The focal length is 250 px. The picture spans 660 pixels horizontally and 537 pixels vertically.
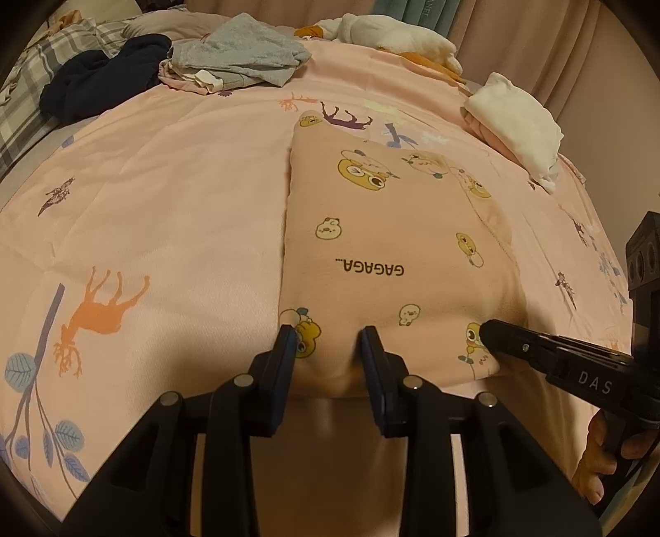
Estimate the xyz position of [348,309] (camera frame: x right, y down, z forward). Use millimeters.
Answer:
(8, 18, 115)

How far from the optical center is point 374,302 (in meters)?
0.119

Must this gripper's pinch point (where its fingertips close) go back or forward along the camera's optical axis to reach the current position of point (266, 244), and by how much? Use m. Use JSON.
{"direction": "forward", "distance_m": 0.020}

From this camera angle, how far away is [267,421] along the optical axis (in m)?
0.064

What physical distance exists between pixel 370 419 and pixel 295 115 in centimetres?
33.2

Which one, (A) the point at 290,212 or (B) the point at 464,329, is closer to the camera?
(B) the point at 464,329

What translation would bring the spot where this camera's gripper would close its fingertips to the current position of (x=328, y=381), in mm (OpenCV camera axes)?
(-1, 15, -25)

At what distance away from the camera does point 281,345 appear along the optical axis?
9.7 cm

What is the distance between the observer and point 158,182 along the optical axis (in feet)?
0.534

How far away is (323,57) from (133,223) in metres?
0.528

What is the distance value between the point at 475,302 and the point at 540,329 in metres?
0.103

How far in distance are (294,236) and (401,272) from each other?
0.061 metres

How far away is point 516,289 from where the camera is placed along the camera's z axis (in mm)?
147

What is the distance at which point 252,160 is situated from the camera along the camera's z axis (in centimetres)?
20.1

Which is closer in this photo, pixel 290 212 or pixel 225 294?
pixel 225 294

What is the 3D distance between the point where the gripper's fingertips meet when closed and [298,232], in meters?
0.059

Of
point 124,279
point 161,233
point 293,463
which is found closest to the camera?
point 293,463

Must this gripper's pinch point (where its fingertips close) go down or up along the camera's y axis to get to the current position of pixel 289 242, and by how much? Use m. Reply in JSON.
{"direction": "up", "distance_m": 0.050}

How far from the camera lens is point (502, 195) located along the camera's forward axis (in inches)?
11.68

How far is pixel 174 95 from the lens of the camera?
0.917 feet

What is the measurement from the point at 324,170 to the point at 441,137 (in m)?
0.333

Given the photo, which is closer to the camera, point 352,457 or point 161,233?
point 352,457

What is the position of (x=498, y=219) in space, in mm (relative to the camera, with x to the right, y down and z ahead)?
(142, -43, 179)

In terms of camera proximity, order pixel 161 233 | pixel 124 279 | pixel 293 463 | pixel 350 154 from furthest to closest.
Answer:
pixel 350 154, pixel 161 233, pixel 124 279, pixel 293 463

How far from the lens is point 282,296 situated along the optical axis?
5.06 inches

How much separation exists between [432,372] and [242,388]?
9.2 cm

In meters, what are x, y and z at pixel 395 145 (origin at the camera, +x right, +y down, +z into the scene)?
(0.082, -0.160, 0.289)
